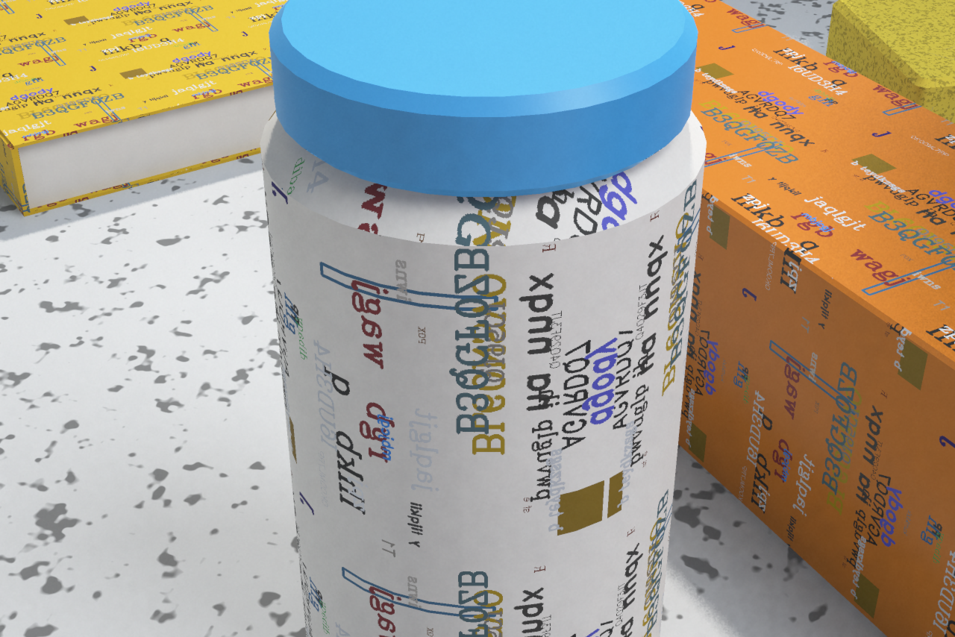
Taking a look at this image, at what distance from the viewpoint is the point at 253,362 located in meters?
0.366

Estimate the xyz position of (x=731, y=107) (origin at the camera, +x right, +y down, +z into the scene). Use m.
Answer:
(0.059, -0.049, 0.334)

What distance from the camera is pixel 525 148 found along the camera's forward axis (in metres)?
0.193

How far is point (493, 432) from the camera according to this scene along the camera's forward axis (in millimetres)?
215

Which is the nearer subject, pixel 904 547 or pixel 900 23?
pixel 904 547

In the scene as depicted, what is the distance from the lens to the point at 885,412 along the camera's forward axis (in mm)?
268

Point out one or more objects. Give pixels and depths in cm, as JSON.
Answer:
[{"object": "jar", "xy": [483, 308], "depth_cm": 20.3}]

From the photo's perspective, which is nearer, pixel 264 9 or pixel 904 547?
pixel 904 547

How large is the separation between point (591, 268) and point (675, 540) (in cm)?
12.3

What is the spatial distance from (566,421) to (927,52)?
27.3 centimetres

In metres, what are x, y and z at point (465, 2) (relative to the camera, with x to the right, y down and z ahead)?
(-0.002, -0.048, 0.219)

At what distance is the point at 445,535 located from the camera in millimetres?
227

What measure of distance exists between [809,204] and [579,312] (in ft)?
0.347

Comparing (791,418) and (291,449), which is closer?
(291,449)

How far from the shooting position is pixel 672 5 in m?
0.218

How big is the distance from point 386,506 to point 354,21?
2.94 inches

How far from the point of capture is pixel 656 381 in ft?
0.743

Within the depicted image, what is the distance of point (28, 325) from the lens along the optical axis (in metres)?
0.381
